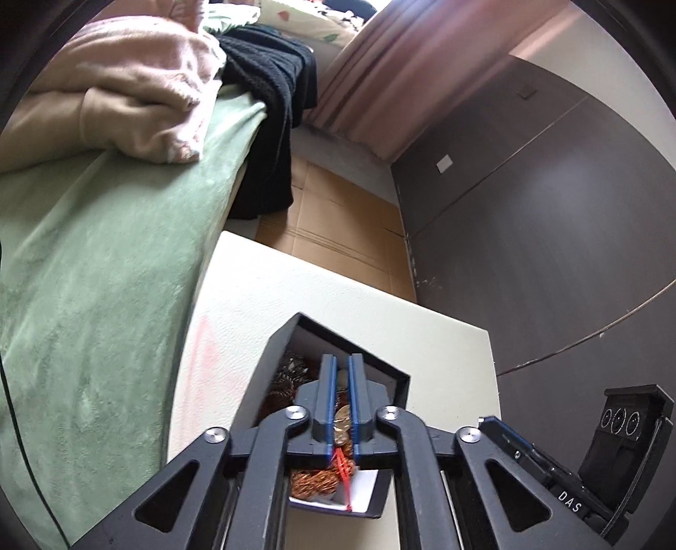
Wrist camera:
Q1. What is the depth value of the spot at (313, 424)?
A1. 0.076 metres

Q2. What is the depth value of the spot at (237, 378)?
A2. 0.175 metres

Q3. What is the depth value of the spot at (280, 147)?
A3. 0.557 metres

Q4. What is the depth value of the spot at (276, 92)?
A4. 0.394 metres

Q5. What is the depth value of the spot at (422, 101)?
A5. 1.078 metres

